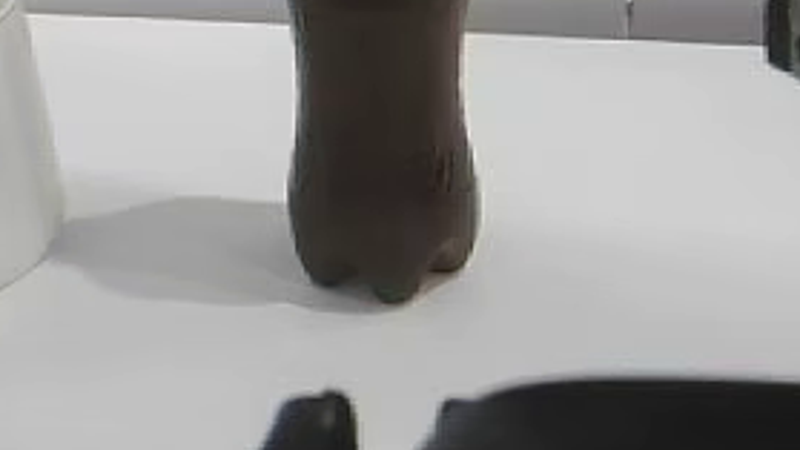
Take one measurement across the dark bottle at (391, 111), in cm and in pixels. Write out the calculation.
Real size ≈ 5.0 cm
Edge pixels: (299, 111), (463, 111)
Size in pixels = 463 - 299 = 164 px
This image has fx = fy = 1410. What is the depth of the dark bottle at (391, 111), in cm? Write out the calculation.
Depth = focal length · real size / size in pixels = 1410 · 5.0 / 164 = 43.0 cm
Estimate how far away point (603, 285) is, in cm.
44.9
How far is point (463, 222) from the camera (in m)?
0.45
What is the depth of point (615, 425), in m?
0.08
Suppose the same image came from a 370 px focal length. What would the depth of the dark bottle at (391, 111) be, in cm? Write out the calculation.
Depth = focal length · real size / size in pixels = 370 · 5.0 / 164 = 11.3 cm
